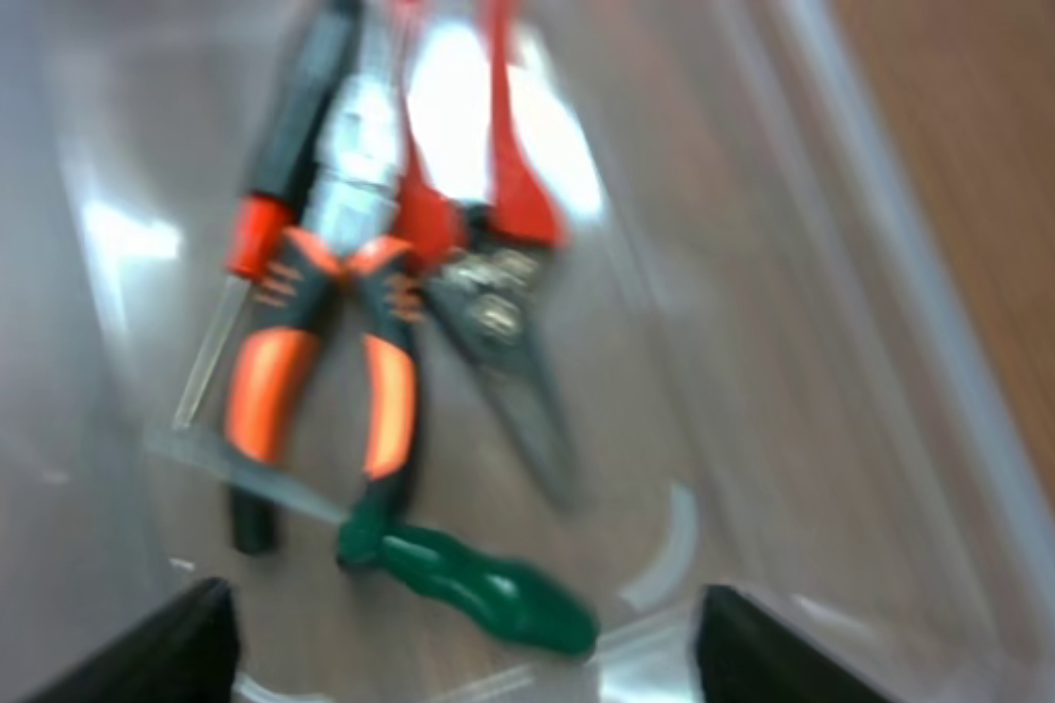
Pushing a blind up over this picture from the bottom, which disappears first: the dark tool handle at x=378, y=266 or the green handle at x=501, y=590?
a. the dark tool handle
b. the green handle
b.

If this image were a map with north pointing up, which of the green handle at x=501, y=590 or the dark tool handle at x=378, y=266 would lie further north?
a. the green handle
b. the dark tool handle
b.

